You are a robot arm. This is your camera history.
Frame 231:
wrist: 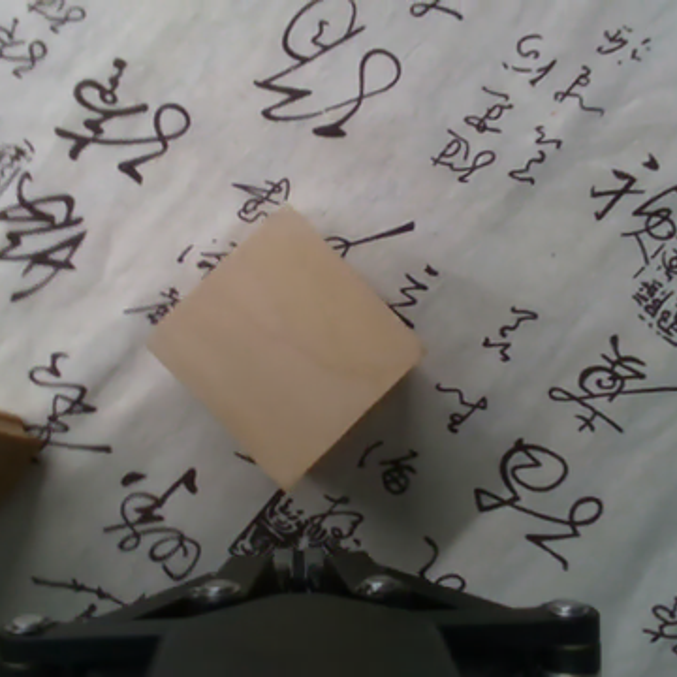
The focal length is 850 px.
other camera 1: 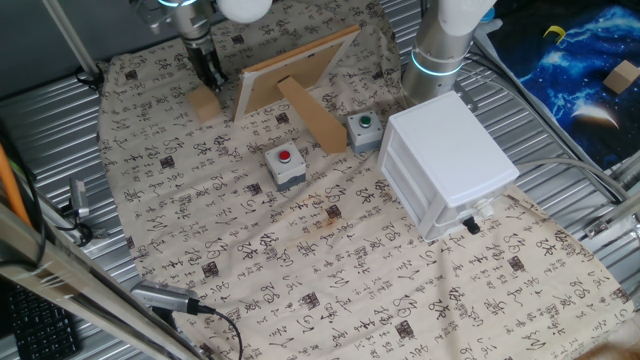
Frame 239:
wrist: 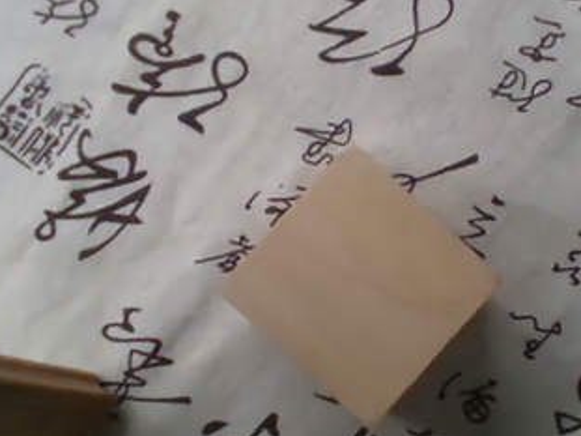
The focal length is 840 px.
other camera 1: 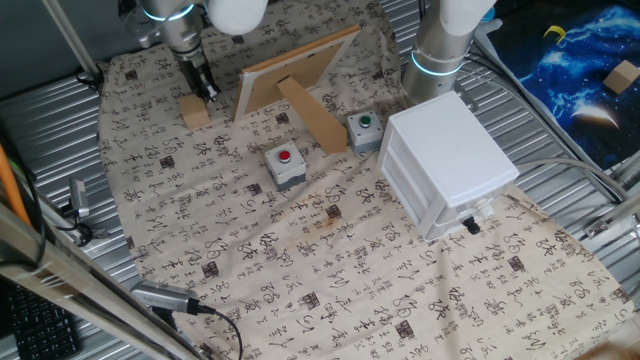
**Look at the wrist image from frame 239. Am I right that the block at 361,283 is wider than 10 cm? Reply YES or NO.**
NO

